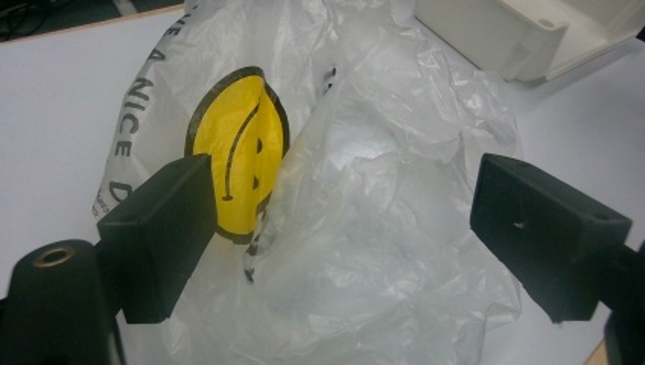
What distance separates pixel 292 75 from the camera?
0.253 metres

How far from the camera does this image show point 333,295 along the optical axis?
0.685 feet

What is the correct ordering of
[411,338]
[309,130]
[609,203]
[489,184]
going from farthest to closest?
[609,203], [309,130], [411,338], [489,184]

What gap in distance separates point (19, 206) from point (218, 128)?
164 millimetres

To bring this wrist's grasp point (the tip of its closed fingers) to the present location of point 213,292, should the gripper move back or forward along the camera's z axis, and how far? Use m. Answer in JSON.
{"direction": "forward", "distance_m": 0.061}

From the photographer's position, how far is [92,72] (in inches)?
12.58

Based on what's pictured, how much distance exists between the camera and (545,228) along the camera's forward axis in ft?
0.250

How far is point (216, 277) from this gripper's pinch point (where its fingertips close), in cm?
10.4

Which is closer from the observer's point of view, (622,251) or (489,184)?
(622,251)

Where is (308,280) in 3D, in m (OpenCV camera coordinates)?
(-0.009, 0.063, 0.213)

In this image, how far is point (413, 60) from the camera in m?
0.280

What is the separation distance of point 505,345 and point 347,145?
0.192 m

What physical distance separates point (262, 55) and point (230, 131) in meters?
0.066

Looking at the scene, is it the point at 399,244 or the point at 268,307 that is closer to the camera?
the point at 268,307

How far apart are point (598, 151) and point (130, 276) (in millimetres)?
443

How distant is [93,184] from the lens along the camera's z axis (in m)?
0.254

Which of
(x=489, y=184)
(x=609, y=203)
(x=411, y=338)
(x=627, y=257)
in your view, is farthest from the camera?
(x=609, y=203)

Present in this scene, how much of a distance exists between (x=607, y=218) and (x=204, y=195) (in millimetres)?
96

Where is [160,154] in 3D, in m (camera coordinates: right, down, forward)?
(-0.088, -0.015, 0.179)

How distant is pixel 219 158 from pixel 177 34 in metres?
0.080

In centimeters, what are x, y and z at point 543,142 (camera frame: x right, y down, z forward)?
(23.5, -4.3, 34.9)

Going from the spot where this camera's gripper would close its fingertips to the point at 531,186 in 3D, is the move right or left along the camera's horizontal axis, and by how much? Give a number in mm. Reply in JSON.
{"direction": "right", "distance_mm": 46}

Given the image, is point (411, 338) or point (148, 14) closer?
point (411, 338)

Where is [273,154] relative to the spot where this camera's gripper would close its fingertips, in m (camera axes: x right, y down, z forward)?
(-0.042, -0.017, 0.141)

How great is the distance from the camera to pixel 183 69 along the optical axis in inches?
7.76

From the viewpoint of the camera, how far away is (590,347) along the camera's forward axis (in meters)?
0.232

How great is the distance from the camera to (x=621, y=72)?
447 mm
